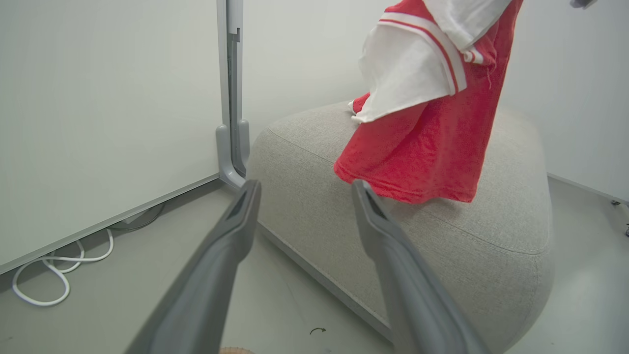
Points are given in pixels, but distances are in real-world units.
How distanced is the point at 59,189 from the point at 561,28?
1.74 m

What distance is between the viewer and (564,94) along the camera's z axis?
101.5 centimetres

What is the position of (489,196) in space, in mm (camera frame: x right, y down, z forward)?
(249, 38, 335)

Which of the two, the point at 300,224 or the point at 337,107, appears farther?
the point at 337,107

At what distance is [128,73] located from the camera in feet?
1.56

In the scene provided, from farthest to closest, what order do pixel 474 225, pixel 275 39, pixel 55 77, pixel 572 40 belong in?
pixel 572 40, pixel 275 39, pixel 55 77, pixel 474 225

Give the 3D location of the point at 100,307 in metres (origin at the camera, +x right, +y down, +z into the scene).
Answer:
(-0.436, 0.280, 0.463)

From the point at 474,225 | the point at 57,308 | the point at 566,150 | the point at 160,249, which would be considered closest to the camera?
the point at 474,225

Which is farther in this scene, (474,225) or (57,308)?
(57,308)

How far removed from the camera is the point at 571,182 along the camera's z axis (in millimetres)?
1127

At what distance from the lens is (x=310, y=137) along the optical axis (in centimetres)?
45.7

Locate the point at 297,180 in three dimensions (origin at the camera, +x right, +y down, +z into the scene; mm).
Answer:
(-31, 19, 436)

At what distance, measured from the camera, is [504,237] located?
0.29 metres

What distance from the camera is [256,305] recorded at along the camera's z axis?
514 millimetres

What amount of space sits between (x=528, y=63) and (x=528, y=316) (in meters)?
1.23

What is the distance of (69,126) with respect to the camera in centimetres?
43.4

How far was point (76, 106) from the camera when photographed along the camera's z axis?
430 millimetres

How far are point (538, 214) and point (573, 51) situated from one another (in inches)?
44.88

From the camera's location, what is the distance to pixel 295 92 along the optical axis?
91.2cm

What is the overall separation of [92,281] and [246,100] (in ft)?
1.95

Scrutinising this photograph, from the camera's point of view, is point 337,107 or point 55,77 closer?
point 55,77

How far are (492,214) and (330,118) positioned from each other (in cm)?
33.6

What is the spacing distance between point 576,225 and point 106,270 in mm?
1496
